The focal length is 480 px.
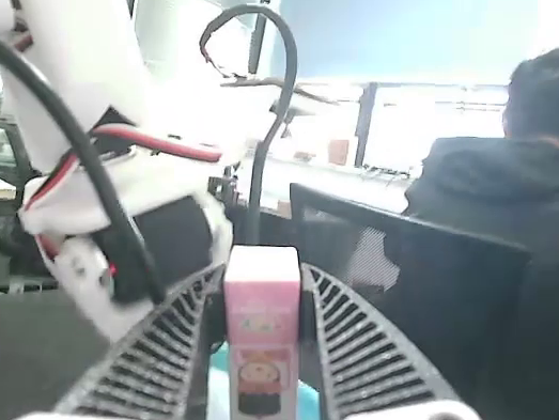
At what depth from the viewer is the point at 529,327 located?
686 mm

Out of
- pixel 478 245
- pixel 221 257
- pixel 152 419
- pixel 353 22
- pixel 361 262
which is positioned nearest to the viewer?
pixel 152 419

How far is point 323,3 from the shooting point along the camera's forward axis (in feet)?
10.354

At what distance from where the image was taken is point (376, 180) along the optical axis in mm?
2705

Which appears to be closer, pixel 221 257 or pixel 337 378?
pixel 337 378

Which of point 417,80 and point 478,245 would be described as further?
point 417,80

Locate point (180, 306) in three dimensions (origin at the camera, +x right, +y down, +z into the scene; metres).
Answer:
(-0.022, 0.021, 0.109)

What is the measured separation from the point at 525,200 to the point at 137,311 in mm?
749

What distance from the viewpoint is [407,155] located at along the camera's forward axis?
2.714 metres

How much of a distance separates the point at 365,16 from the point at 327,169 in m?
0.966

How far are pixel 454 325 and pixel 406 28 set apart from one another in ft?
7.879

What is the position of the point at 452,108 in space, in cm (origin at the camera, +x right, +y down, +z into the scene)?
(92.6, -54.3, 255.8)

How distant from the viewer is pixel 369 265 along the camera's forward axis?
82.3 centimetres

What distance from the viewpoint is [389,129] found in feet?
9.190

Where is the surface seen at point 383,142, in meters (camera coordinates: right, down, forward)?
(0.610, -0.396, 2.822)

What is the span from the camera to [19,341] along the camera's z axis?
499 millimetres

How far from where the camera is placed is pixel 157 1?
334.4 centimetres

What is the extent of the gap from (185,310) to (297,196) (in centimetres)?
83.7

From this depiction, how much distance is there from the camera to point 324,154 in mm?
2998

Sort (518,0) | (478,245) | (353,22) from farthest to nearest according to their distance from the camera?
1. (353,22)
2. (518,0)
3. (478,245)

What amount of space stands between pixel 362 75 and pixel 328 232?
2.249m

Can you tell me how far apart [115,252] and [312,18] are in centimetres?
336.3

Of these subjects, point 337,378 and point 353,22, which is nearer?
point 337,378
